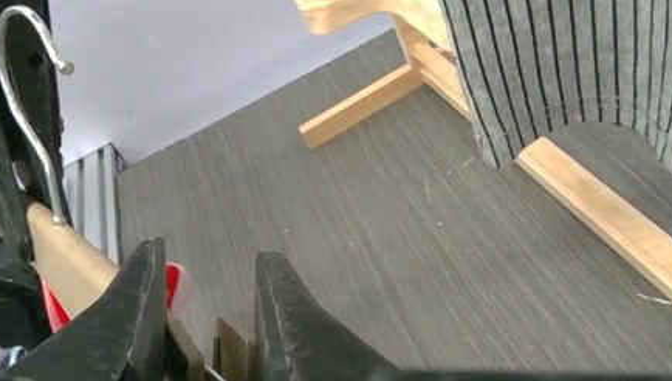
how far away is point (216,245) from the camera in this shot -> 62.7 cm
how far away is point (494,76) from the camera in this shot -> 25.4 cm
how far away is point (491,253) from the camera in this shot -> 51.7 cm
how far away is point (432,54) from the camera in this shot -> 64.4 cm
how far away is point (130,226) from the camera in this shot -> 69.8 cm
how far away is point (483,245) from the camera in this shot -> 52.3 cm
